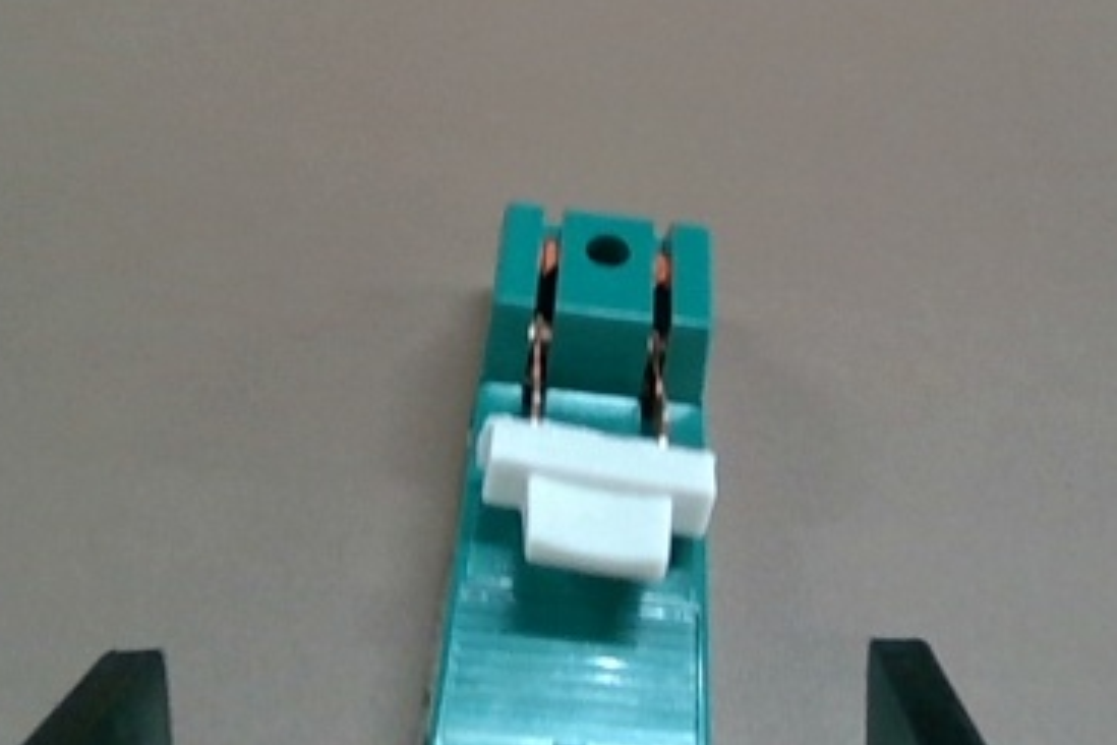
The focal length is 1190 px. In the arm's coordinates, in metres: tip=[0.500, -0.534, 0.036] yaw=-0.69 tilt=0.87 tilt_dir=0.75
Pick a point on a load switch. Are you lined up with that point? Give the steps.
Load switch: pixel (566, 651)
Going straight down, the gripper lands at: (514, 715)
Error right in the image ≈ 0.007 m
Error up in the image ≈ 0.010 m
Image right, in the arm's axes = (cos(yaw), sin(yaw)) = (cos(-0.69), sin(-0.69)) = (0.771, -0.637)
Image up, in the arm's axes = (-sin(yaw), cos(yaw)) = (0.637, 0.771)
Move = error right · image right + error up · image up = 0.007 · (0.771, -0.637) + 0.010 · (0.637, 0.771) = (0.012, 0.003) m
New position = tip + move = (0.500, -0.534) + (0.012, 0.003) = (0.512, -0.531) m
Distance to move = √(0.012² + 0.003²) = 0.012 m
Lined up (within 0.02 m)? 0.012 < 0.02, so yes
